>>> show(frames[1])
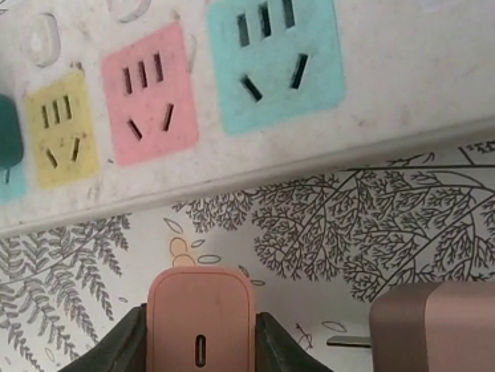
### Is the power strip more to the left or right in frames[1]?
right

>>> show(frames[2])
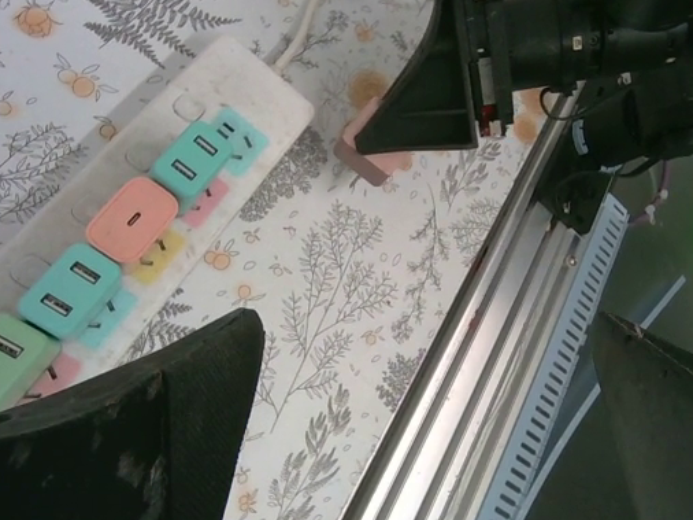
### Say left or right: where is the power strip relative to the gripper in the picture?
left

